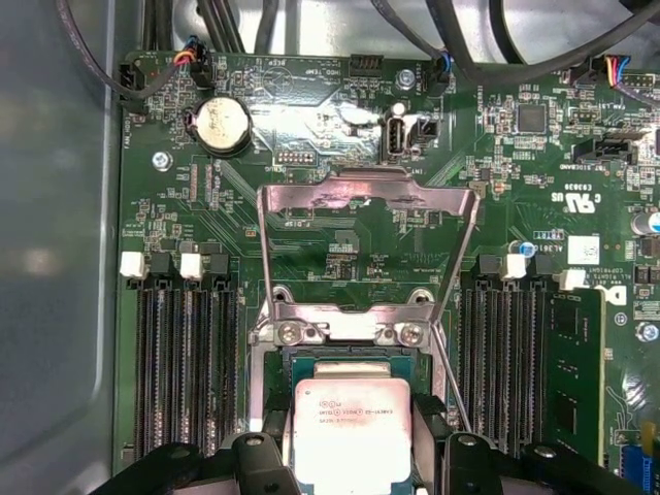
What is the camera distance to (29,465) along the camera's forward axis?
11.6 centimetres

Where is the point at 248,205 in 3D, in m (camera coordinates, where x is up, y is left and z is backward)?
(0.019, 0.032, -0.162)

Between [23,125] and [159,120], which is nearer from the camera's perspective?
[23,125]

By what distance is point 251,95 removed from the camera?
6.41 inches

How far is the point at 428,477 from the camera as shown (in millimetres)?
120

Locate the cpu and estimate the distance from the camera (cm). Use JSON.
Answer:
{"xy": [352, 432], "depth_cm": 15.1}

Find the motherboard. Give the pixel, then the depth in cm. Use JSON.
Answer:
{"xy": [309, 93], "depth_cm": 16.4}

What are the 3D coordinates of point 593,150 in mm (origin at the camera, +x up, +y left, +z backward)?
(40, -103, -157)

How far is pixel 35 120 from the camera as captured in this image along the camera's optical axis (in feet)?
0.380

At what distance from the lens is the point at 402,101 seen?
0.539ft

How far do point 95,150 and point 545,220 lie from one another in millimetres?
176

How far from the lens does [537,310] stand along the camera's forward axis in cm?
16.0

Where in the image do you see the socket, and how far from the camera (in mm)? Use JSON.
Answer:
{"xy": [321, 352], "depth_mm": 157}

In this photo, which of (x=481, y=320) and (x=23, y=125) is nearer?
(x=23, y=125)

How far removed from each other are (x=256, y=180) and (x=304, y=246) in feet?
0.107

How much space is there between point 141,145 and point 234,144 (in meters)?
0.038

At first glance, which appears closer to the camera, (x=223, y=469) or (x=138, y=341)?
(x=223, y=469)

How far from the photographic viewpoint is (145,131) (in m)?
0.161

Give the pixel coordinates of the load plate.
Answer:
(309,195)

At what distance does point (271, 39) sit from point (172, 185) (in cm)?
7.9

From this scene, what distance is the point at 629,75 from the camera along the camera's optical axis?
16.9 centimetres
